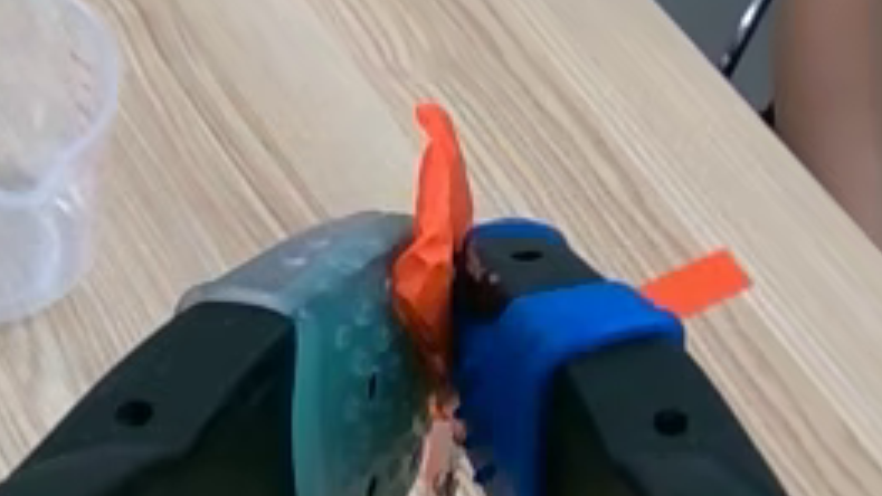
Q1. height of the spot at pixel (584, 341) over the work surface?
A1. 310 mm

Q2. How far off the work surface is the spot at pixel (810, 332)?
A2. 0 mm

